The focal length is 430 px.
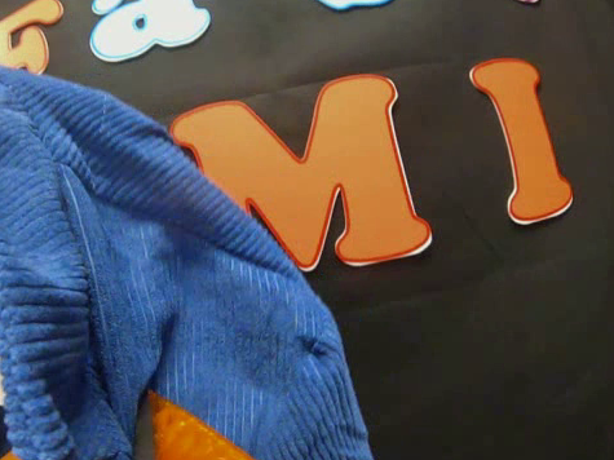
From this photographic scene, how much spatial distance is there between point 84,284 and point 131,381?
46 millimetres

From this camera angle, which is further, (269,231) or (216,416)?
(269,231)

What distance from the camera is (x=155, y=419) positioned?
0.115m

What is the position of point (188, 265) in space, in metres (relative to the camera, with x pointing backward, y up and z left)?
(-0.169, -0.017, 0.049)

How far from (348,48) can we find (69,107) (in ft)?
2.122

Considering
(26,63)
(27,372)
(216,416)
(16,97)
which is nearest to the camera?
(27,372)

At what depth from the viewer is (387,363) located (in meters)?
0.678

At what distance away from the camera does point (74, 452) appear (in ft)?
0.271

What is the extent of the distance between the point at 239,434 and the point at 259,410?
0.047 ft

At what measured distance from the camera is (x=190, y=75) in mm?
648

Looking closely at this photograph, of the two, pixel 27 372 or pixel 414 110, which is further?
pixel 414 110

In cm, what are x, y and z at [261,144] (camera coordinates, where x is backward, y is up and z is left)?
(-64.6, 15.2, 6.7)

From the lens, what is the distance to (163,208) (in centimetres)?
16.2

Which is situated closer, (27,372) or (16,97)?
(27,372)

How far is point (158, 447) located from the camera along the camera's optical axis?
96 millimetres

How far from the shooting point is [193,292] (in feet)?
0.551

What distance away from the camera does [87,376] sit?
11.7cm

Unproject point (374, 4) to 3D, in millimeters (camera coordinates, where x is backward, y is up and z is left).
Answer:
(-702, 470, -183)

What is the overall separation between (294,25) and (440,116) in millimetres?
313

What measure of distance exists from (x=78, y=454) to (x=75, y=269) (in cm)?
6.9

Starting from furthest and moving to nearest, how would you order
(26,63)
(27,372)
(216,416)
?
(26,63) → (216,416) → (27,372)

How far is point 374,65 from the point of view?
68.4 centimetres

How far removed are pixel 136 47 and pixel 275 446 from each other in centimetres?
74.3
